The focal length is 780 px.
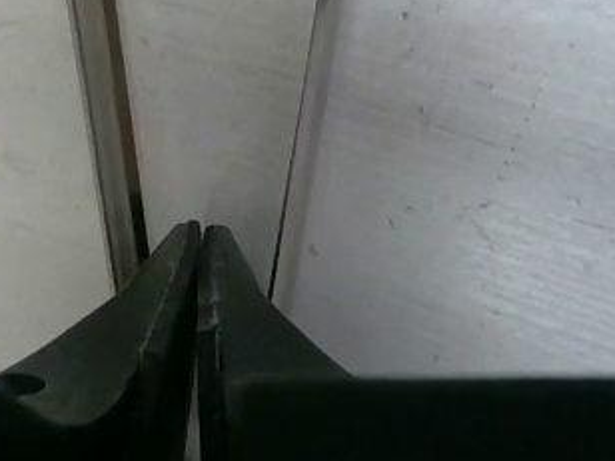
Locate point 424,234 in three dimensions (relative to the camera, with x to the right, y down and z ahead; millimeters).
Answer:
(23, 0, 157)

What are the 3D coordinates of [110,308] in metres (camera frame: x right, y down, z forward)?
(-0.026, 0.010, 0.103)

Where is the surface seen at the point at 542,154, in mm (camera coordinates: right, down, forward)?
(44, -15, 150)

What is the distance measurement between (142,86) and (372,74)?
46 millimetres

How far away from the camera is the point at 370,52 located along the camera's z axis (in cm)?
14.9

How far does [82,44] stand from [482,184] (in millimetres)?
85

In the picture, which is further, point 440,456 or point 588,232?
point 588,232

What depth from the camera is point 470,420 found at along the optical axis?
0.114ft

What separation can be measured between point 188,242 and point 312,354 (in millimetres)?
59

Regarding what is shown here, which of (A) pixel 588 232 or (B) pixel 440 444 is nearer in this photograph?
(B) pixel 440 444

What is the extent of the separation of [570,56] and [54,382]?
110mm

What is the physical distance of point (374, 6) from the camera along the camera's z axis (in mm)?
147

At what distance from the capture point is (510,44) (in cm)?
14.6

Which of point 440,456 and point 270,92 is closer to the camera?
point 440,456

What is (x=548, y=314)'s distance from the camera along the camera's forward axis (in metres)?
0.16

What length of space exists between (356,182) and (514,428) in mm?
123

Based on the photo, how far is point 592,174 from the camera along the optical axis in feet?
0.49

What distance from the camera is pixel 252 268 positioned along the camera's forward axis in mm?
121

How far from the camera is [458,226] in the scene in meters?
0.16

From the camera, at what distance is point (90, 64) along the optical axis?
6.16 inches

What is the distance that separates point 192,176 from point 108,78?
0.03m
